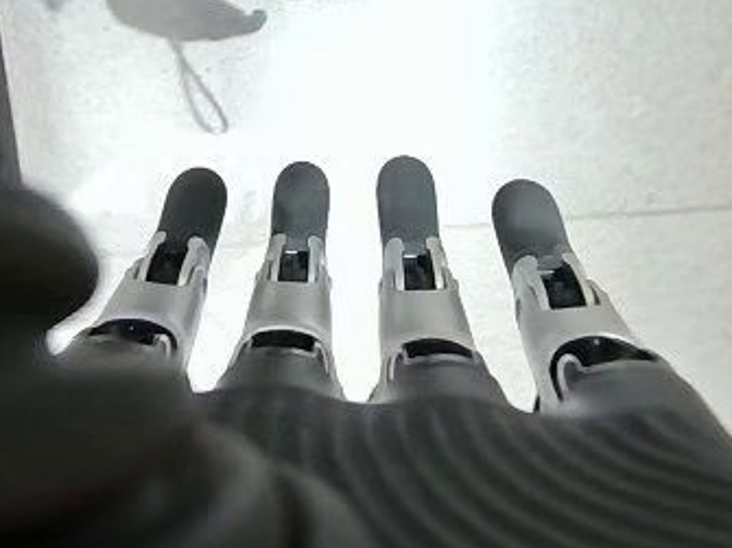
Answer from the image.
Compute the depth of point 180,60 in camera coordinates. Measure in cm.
49.7
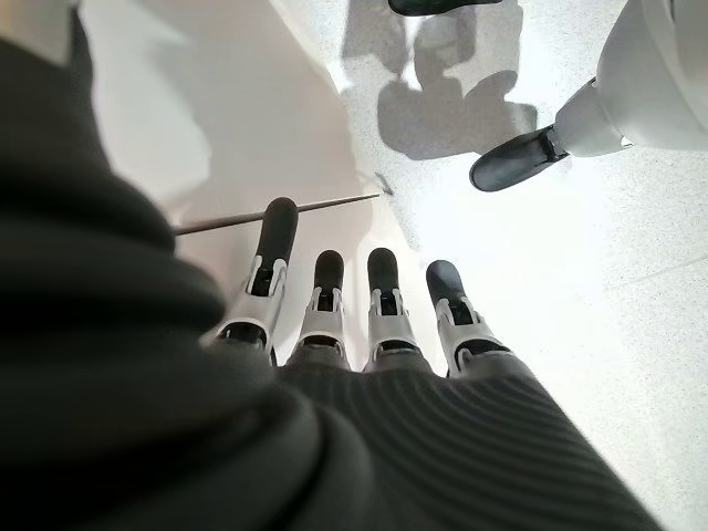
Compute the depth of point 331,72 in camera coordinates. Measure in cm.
55.4
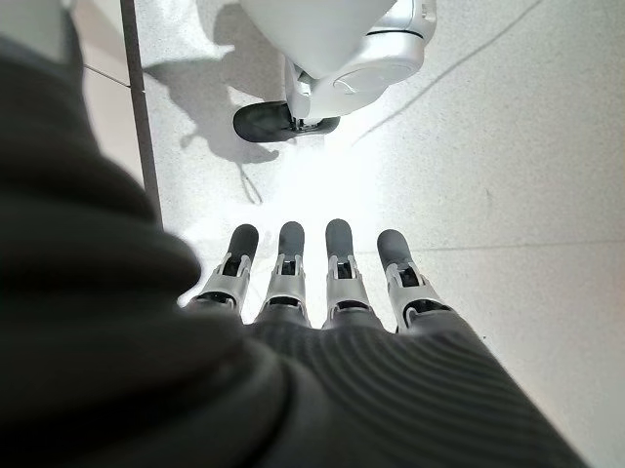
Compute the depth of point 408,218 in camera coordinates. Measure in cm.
54.3
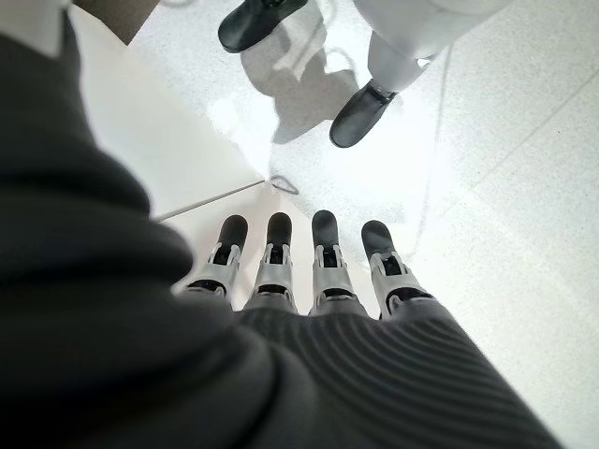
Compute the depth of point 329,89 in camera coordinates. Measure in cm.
51.8
